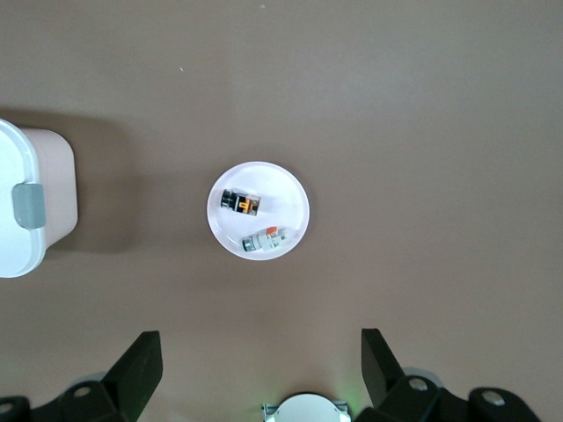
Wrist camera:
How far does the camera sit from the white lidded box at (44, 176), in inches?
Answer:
19.6 inches
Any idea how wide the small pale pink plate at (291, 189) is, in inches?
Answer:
7.4 inches
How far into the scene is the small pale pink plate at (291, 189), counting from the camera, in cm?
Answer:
61.4 centimetres
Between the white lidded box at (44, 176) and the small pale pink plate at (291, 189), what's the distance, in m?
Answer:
0.386 metres
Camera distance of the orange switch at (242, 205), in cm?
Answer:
59.2 centimetres
